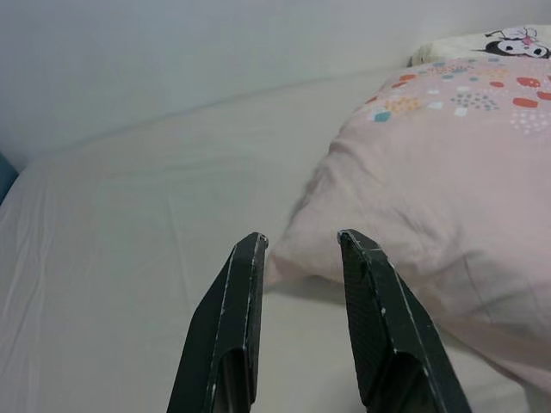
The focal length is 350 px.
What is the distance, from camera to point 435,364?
64 mm

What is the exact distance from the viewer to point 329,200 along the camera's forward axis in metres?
0.435

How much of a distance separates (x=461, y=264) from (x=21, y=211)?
32.54 inches

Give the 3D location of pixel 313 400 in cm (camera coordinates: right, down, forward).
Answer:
(3.9, 21.9, 39.6)

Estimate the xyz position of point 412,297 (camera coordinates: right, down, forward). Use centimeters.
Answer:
(2.9, 2.0, 7.8)

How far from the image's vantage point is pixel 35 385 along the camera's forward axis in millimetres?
471

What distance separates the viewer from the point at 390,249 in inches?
15.22

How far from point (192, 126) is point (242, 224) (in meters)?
0.366

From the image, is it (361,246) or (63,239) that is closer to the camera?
(361,246)

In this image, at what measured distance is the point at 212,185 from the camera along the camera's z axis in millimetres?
710

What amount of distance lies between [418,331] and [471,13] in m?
1.160

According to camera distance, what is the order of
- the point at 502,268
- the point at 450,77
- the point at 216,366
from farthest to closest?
the point at 450,77 → the point at 502,268 → the point at 216,366

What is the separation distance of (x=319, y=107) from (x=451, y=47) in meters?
0.402

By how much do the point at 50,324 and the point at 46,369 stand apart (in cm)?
7.3

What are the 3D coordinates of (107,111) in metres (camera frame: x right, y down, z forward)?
(-0.421, -0.232, 0.863)

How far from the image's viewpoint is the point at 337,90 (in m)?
0.902

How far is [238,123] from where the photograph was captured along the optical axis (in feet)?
2.773

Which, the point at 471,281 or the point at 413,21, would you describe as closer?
the point at 471,281

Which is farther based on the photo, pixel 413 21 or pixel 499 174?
pixel 413 21

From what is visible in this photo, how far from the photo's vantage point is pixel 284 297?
489 mm

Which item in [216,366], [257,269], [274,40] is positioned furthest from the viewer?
[274,40]

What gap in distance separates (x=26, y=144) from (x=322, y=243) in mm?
825

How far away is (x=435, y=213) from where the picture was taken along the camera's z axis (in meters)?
0.383
